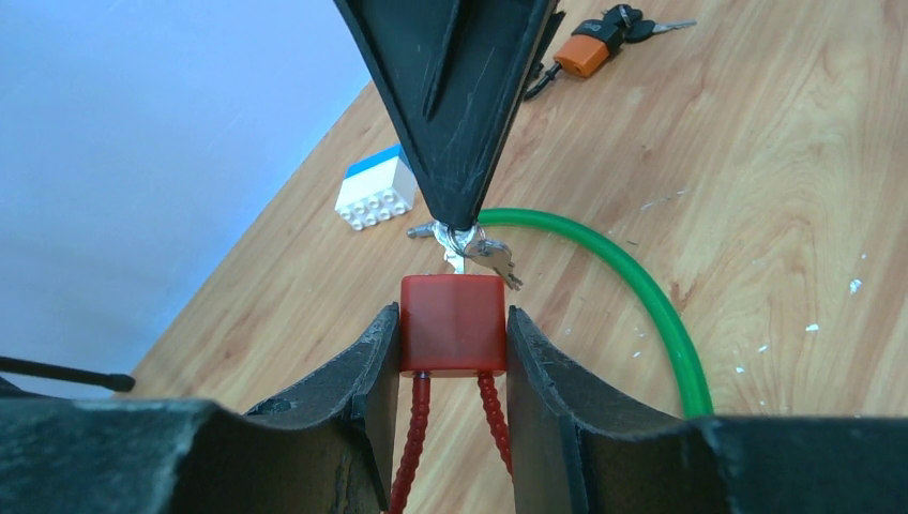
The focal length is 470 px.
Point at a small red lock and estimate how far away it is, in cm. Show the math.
Location: (452, 304)
Edge pixels: (453, 274), (453, 376)
Size in pixels = 376 − 274 = 102 px
True size ≈ 3.2 cm
Depth = focal length × true size ÷ size in pixels = 470 × 3.2 ÷ 102 = 14.7 cm
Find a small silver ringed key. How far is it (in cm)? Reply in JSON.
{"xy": [489, 252], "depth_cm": 15.9}
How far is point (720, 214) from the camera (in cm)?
25.2
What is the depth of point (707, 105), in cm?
30.1
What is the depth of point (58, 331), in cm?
48.2
